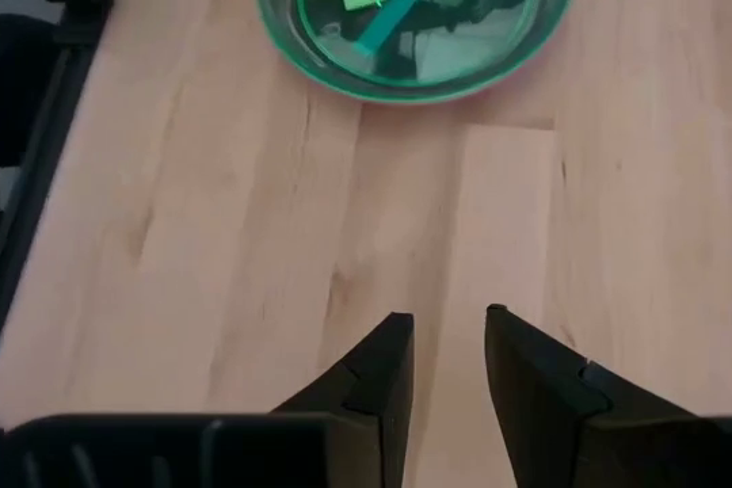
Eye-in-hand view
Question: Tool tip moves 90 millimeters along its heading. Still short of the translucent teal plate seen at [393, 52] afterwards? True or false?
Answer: True.

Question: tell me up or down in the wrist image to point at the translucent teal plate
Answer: up

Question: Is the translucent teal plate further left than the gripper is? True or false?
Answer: True.

